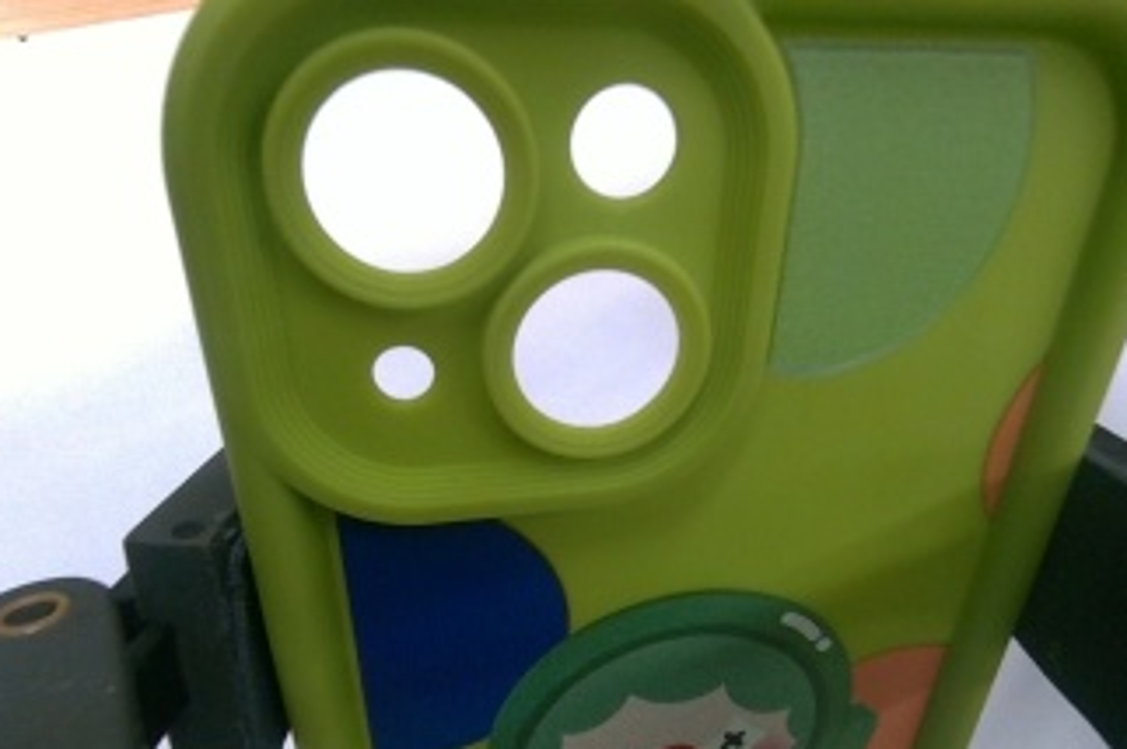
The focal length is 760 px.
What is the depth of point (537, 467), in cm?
6.1
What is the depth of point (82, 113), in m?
0.262
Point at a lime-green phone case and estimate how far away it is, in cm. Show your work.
Location: (642, 593)
Opposite edges: (222, 420), (1090, 420)
Apparent size = 1090 − 222 = 868 px
Actual size ≈ 7.4 cm
Distance from the camera = focal length × actual size / apparent size = 760 × 7.4 / 868 = 6.5 cm
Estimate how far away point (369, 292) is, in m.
0.052
